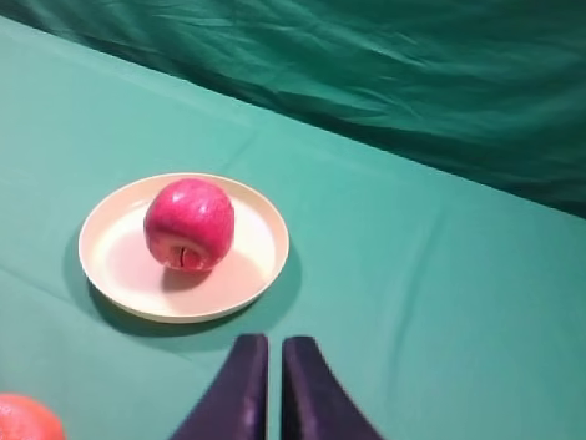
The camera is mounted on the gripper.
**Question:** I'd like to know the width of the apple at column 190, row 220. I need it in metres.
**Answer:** About 0.073 metres across.

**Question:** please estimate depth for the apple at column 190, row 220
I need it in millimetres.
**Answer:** Depth: 487 millimetres.

